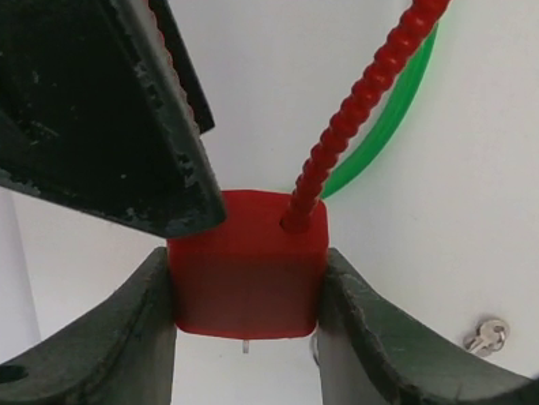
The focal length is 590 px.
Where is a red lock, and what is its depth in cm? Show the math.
Location: (249, 267)
Edges: (170, 265), (325, 265)
Apparent size = 325 − 170 = 155 px
Actual size ≈ 3.2 cm
Depth = focal length × actual size / apparent size = 590 × 3.2 / 155 = 12.2 cm
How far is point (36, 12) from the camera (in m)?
0.07
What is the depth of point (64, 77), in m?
0.08
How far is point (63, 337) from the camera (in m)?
0.09
